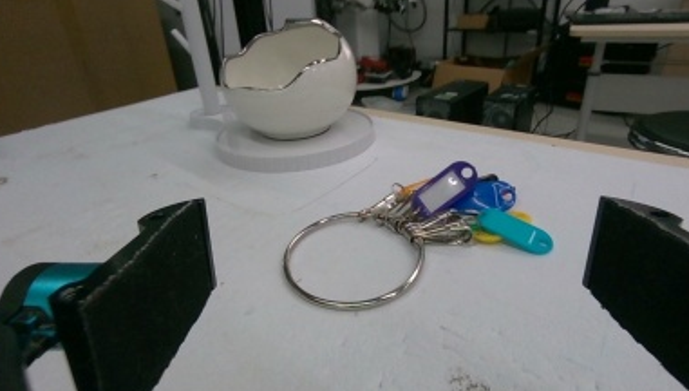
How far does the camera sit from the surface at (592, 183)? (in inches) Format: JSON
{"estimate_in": 11.7}

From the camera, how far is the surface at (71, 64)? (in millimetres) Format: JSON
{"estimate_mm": 1313}

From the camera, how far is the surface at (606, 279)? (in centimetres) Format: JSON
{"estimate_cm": 8.7}

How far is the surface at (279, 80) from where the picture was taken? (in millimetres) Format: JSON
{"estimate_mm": 438}

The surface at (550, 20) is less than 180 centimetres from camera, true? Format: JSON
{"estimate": false}

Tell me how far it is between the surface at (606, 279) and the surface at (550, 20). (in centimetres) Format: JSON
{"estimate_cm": 324.7}

